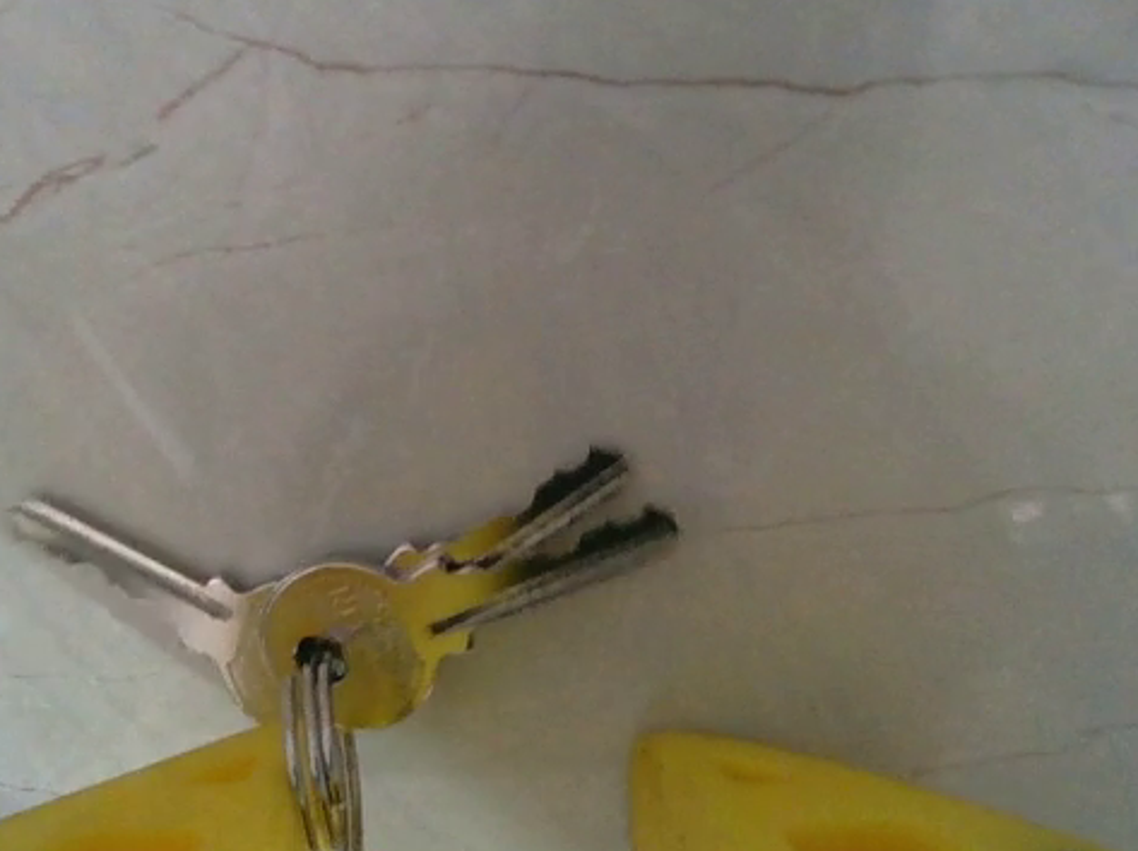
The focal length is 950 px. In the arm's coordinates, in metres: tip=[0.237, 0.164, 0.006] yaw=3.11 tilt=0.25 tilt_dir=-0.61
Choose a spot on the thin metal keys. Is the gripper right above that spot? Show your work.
Thin metal keys: pixel (345, 635)
Spot straight below the gripper: (489, 758)
Error right in the picture: about -0.011 m
Error up in the picture: about 0.016 m
Picture right, in the arm's axes = (cos(yaw), sin(yaw)) = (cos(3.11), sin(3.11)) = (-1.000, 0.032)
Picture up, in the arm's axes = (-sin(yaw), cos(yaw)) = (-0.032, -1.000)
Move = error right * picture right + error up * picture up = -0.011 * (-1.000, 0.032) + 0.016 * (-0.032, -1.000) = (0.010, -0.016) m
New position = tip + move = (0.237, 0.164) + (0.010, -0.016) = (0.247, 0.148) m
Distance to move = sqrt(0.010^2 + (-0.016)^2) = 0.019 m
Lined up (within 0.02 m)? 0.019 < 0.02, so yes
